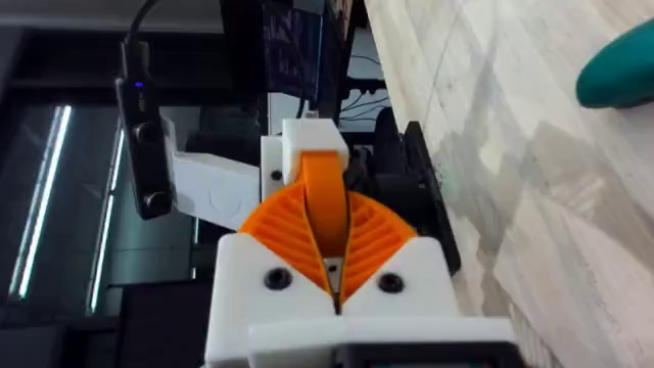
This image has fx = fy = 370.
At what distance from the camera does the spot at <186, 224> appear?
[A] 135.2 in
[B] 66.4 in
[A]
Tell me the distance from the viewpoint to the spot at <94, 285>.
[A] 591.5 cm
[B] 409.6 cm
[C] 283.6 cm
[C]
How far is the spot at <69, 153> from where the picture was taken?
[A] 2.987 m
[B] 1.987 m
[A]
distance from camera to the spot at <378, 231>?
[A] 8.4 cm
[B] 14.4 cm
[B]
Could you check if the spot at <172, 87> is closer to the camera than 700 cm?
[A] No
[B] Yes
[B]
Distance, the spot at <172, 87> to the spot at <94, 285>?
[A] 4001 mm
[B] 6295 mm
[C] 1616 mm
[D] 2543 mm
[C]
